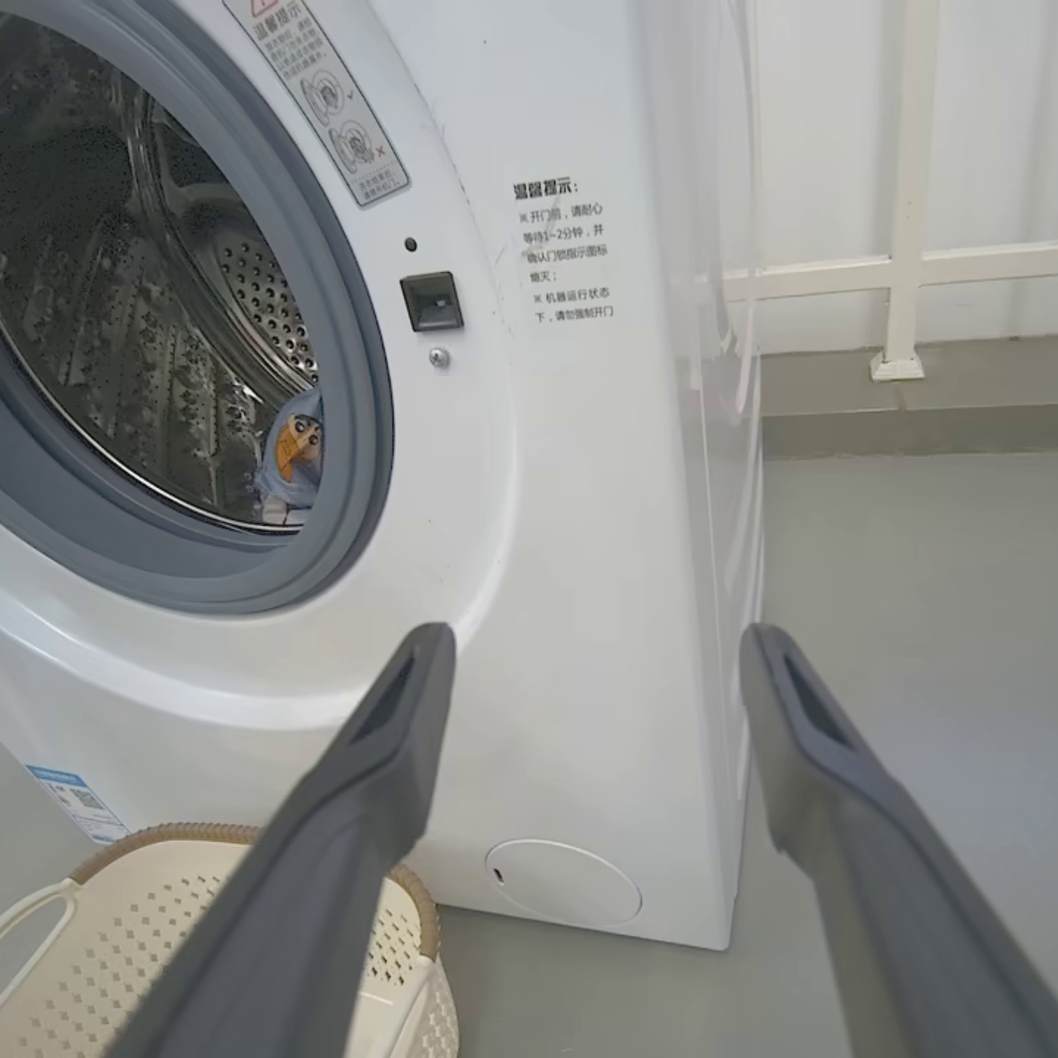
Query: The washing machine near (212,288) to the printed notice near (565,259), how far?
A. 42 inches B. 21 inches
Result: B. 21 inches
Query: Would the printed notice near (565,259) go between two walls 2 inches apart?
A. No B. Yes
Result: B. Yes
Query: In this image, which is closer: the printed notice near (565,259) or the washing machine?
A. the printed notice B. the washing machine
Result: A. the printed notice
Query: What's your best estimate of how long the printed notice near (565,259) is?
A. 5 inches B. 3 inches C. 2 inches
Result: C. 2 inches
